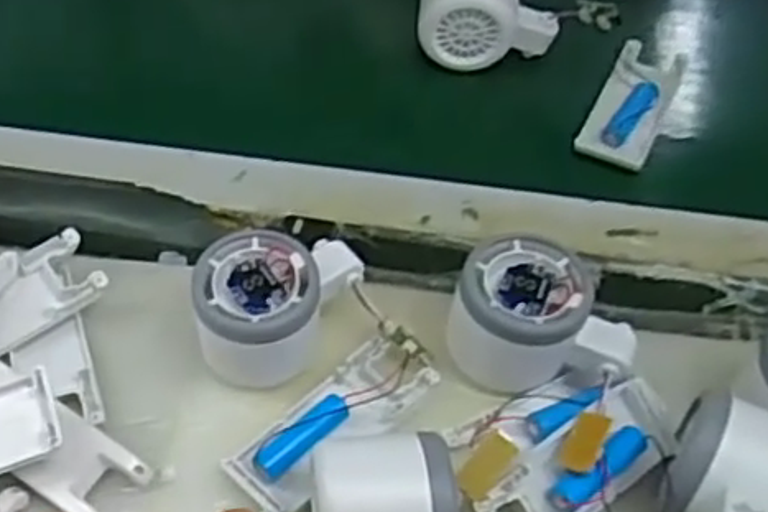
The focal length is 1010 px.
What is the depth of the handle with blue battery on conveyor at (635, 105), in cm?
59.1
